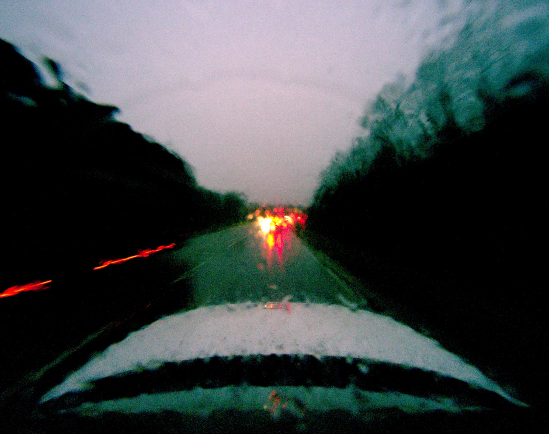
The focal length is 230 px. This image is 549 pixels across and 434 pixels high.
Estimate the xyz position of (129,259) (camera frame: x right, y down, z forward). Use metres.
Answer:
(-3.22, 0.93, 4.95)

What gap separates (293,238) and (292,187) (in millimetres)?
7515

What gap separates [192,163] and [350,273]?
665 cm

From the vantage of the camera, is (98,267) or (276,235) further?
(276,235)

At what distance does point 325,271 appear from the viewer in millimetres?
6715

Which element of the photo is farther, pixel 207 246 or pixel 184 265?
pixel 207 246

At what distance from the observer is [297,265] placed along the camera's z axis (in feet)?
110

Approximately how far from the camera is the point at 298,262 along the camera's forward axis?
111 ft

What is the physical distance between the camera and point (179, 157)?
7.56 m

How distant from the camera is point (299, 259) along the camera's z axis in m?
33.9

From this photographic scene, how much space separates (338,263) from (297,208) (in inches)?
1048

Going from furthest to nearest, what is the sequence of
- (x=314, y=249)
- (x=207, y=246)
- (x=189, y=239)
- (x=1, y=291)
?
1. (x=207, y=246)
2. (x=314, y=249)
3. (x=189, y=239)
4. (x=1, y=291)

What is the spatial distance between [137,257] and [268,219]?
66.2 m

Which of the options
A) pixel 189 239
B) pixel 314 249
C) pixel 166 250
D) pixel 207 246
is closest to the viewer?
pixel 166 250

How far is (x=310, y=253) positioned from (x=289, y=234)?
24.8m

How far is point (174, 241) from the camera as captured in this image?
24.2 ft

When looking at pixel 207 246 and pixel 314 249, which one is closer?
pixel 314 249

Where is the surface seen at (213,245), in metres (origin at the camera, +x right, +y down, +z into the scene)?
(-3.31, 1.53, 12.19)

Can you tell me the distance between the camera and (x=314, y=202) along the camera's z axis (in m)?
33.9

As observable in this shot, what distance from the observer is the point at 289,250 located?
34.2m

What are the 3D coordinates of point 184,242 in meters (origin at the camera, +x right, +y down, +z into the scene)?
(-3.21, 0.89, 8.00)

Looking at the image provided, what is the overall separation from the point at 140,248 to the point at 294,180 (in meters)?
30.1

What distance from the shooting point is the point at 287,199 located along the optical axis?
34.3m
